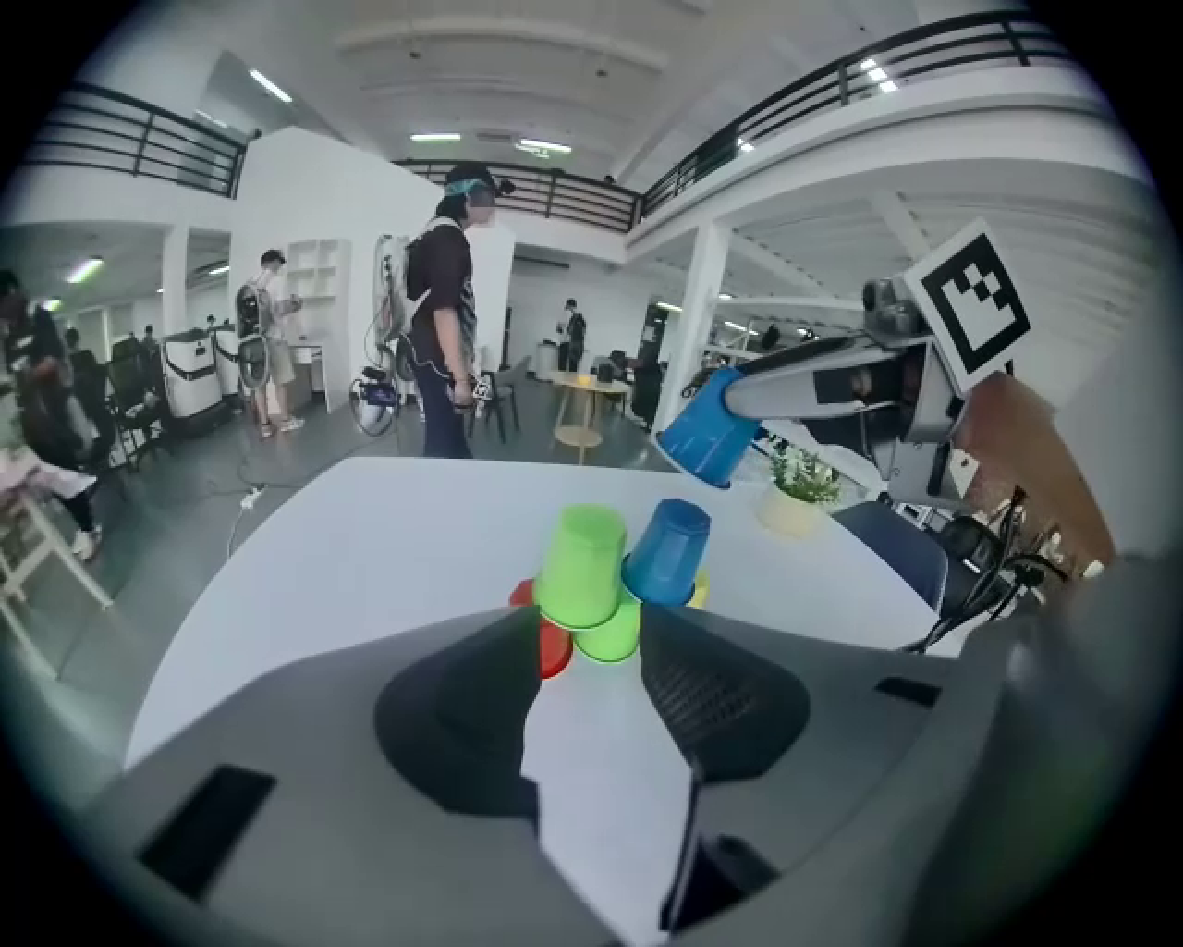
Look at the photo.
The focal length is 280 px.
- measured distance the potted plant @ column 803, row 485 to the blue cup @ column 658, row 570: 48.6 centimetres
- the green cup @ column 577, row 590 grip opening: 5.8 centimetres
